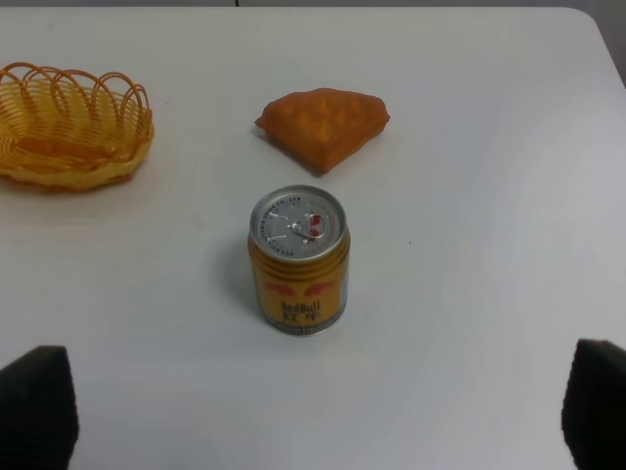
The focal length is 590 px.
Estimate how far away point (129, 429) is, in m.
0.368
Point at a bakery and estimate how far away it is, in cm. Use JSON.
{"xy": [323, 126], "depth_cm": 48.7}
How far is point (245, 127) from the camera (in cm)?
53.9
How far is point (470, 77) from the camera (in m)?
0.578
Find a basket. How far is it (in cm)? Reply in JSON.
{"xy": [73, 162], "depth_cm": 49.8}
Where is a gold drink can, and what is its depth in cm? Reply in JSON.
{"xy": [298, 258], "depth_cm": 34.7}
